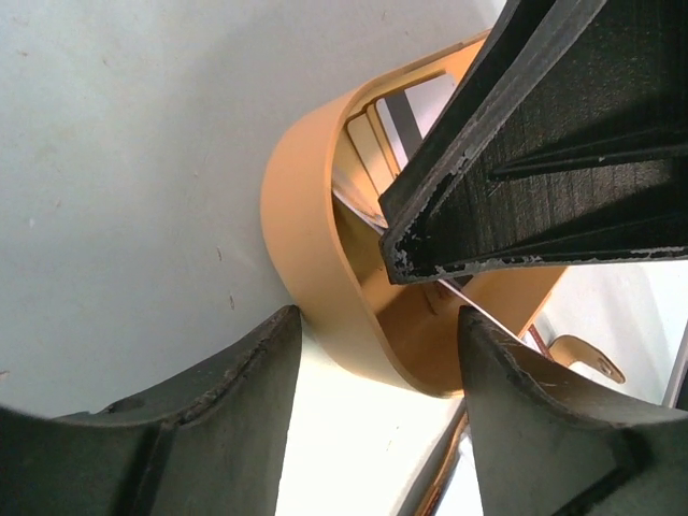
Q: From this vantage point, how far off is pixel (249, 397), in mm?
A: 94 mm
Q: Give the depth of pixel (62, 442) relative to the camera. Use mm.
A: 46 mm
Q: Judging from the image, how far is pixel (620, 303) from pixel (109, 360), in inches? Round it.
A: 13 in
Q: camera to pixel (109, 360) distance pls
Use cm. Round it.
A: 12 cm
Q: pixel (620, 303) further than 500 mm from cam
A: no
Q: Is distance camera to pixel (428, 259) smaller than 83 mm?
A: no
